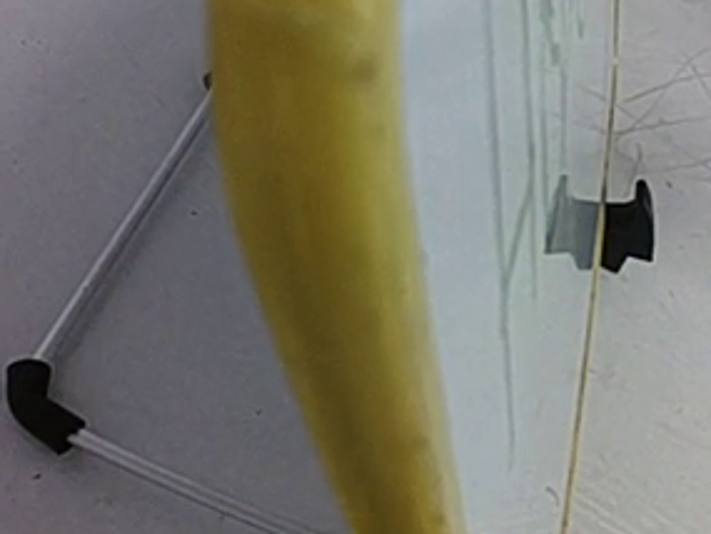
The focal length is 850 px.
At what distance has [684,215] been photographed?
35.7 centimetres

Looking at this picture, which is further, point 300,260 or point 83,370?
point 83,370

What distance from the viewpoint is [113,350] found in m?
0.23

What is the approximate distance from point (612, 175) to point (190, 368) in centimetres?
20.8

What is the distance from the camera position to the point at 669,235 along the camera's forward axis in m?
0.34

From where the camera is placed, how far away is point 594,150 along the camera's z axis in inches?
13.78

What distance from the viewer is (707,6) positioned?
1.632 feet

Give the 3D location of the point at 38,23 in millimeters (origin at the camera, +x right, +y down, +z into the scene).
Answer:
(-118, -85, 288)

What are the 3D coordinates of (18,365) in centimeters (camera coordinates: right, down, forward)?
(-8.8, 2.7, 21.1)

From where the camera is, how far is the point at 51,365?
0.726 ft

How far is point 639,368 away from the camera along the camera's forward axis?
296mm

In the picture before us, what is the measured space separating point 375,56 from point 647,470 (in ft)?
0.88

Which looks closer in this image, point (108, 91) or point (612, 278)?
point (108, 91)

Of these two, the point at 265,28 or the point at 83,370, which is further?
the point at 83,370

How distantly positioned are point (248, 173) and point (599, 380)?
0.27 metres

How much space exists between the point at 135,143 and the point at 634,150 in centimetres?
22.3

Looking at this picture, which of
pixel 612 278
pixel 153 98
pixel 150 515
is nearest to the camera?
pixel 150 515

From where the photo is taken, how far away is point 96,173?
262 mm

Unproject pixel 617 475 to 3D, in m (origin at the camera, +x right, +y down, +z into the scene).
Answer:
(0.084, 0.070, 0.264)

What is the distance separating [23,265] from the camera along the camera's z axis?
0.23m

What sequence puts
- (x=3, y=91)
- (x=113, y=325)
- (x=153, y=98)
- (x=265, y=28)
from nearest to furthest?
(x=265, y=28) → (x=113, y=325) → (x=3, y=91) → (x=153, y=98)

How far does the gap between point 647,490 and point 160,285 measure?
16.8cm

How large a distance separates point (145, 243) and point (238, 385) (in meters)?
0.05
